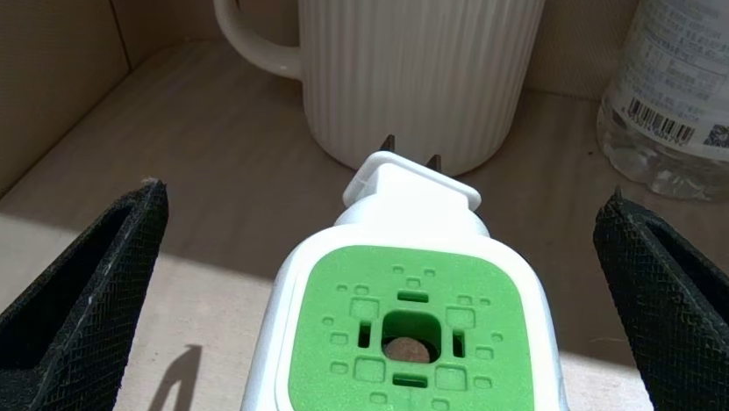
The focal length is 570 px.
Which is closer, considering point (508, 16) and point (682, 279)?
point (682, 279)

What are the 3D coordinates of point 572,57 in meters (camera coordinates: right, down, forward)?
(0.096, -0.068, 0.271)

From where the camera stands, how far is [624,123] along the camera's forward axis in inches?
9.20

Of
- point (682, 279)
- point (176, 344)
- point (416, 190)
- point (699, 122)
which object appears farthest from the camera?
point (699, 122)

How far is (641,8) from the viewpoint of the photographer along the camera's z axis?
0.219 metres

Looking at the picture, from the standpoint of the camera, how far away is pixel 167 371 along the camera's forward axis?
0.545 ft

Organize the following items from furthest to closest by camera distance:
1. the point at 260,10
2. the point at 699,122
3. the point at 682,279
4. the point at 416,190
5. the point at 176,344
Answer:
the point at 260,10, the point at 699,122, the point at 176,344, the point at 416,190, the point at 682,279

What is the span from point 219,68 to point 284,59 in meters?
0.059

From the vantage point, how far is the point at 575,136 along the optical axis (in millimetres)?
255

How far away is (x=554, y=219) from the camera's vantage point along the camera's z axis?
220 millimetres

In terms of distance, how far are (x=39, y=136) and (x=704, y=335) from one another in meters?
0.253

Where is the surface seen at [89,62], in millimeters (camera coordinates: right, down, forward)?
(-131, -68, 268)

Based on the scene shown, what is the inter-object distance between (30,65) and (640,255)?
24.2 cm

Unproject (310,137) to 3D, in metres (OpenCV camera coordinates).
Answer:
(-0.024, -0.030, 0.252)

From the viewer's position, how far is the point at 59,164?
0.237m

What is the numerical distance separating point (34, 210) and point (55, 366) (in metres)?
0.173

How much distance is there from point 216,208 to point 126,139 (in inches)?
2.56

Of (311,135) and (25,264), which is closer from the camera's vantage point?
(25,264)

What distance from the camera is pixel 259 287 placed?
190 mm

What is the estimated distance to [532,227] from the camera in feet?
0.708

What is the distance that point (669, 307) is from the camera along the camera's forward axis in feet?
0.305

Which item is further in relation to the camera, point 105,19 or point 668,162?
point 105,19

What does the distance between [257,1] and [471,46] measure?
0.116 meters
